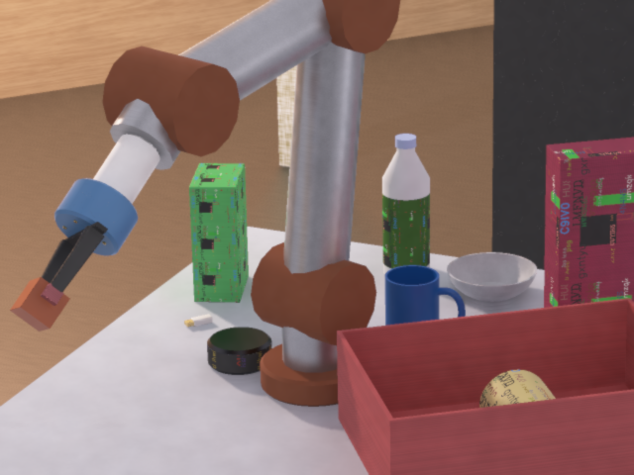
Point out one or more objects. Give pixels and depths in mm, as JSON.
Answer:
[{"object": "block", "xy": [38, 306], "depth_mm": 2491}, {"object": "box", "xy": [219, 233], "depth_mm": 3138}]

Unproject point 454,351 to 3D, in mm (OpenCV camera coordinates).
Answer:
(171, 142, 2818)

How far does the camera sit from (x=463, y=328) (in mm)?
2809

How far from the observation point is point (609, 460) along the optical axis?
262.4 cm

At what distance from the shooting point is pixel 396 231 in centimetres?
321.3

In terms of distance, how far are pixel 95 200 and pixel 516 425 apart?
21.32 inches

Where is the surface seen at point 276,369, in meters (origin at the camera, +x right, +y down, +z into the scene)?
(-0.051, 0.168, 2.878)

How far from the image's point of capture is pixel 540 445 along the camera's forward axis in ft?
8.52

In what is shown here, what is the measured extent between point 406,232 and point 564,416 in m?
0.67

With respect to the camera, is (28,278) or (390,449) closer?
(390,449)

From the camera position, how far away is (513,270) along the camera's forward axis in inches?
126.48

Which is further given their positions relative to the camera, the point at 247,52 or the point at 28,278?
the point at 28,278

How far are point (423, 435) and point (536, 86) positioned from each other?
1.63 m

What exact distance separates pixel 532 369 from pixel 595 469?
0.838 ft

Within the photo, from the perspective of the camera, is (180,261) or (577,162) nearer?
(577,162)

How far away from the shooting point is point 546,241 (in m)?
2.96

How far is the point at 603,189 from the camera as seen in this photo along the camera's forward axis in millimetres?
2894

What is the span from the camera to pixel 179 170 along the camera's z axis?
548.3 centimetres
